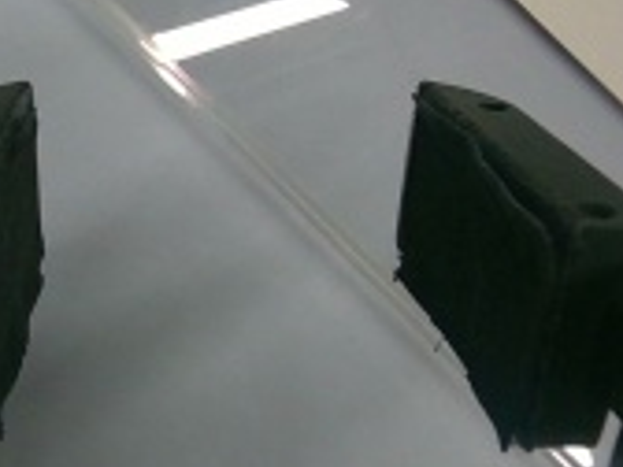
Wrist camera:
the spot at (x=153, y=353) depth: 0.136 m
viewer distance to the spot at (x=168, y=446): 0.132 m
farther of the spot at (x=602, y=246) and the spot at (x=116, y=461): the spot at (x=116, y=461)
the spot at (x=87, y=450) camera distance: 0.125 m
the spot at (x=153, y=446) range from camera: 0.131 m
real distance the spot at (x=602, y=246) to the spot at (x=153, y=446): 0.079 m
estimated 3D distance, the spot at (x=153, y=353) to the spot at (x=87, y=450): 0.019 m
